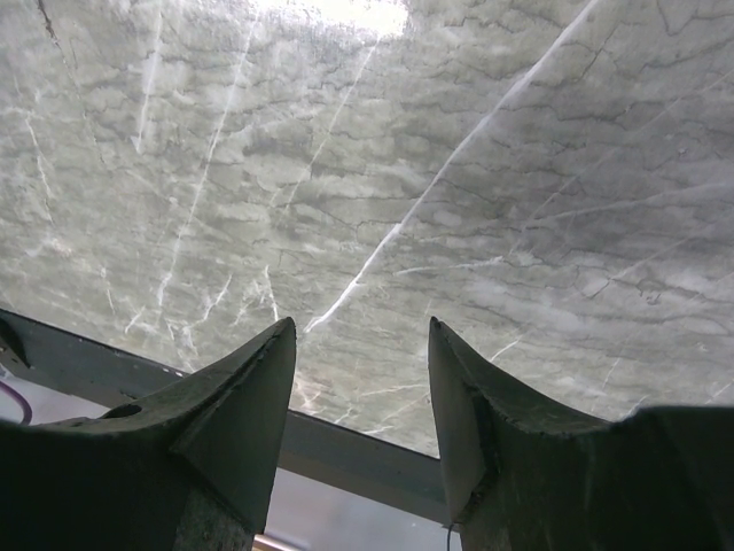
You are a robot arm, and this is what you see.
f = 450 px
- What distance separates the surface at x=40, y=160 from the camera? Round it.
- around 21 cm
- Check if the surface at x=283, y=501 is closer to camera than the surface at x=444, y=203.
- no
- The surface at x=501, y=99 is how far from the camera? Round it.
- around 13 cm
- how far away is the surface at x=477, y=163 from the camera in this shot
Round it.
- around 15 cm
- Can you tell how far the surface at x=681, y=262 is from the camera? Round it.
- around 15 cm
- How far do you reckon the surface at x=444, y=203 is from the surface at x=283, y=501? Round it.
- around 45 cm
- What depth does the camera see the surface at x=686, y=320 at? Round it.
- around 17 cm
